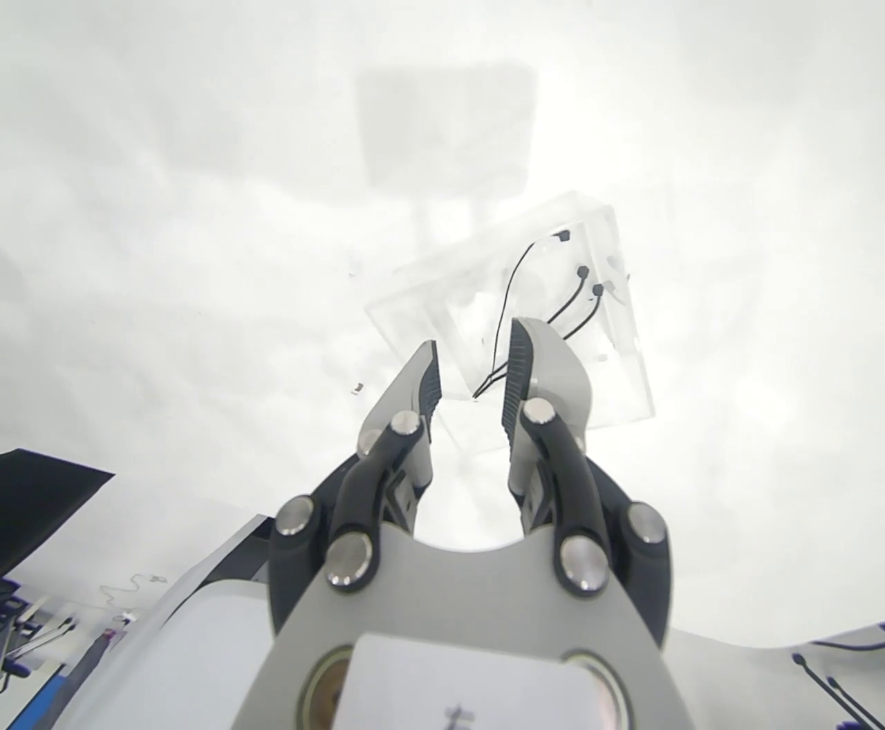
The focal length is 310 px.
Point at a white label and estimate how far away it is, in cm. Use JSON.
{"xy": [401, 683], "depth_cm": 4.5}
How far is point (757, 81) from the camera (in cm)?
10.4
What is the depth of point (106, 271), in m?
0.170
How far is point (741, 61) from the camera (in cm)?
10.3
